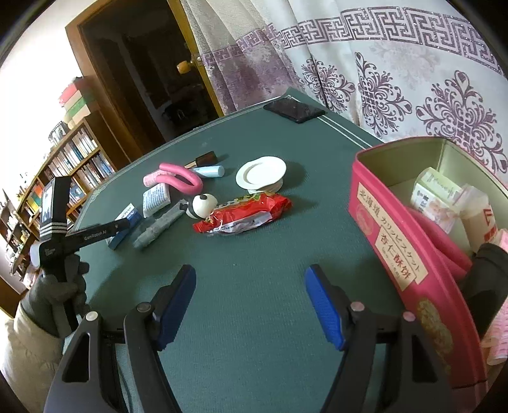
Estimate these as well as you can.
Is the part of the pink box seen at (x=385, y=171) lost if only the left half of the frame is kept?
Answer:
Yes.
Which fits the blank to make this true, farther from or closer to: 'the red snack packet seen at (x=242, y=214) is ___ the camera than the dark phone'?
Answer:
Closer to.
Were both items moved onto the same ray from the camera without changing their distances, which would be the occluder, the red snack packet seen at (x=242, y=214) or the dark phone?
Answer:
The red snack packet.
